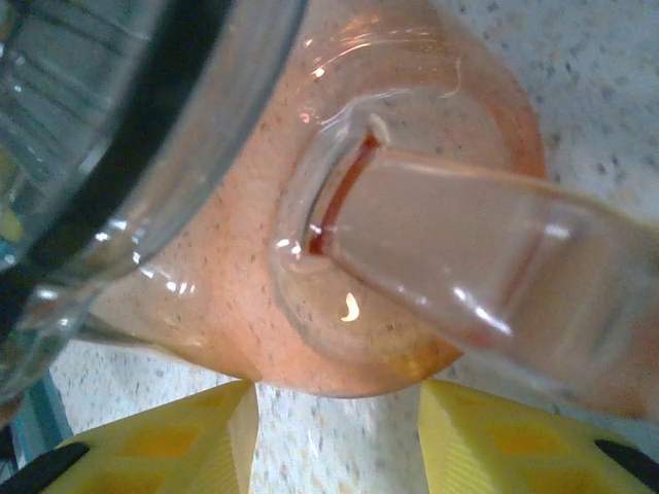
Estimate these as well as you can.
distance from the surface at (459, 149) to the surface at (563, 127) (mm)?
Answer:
Approx. 25 mm.
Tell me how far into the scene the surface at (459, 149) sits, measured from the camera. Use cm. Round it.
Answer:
Approx. 11 cm.
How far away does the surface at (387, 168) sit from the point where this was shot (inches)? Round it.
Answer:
Approx. 5 in.
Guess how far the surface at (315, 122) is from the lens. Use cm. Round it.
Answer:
Approx. 14 cm.
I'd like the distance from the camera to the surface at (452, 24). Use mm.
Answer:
Approx. 120 mm.
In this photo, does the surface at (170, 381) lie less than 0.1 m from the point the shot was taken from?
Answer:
No.
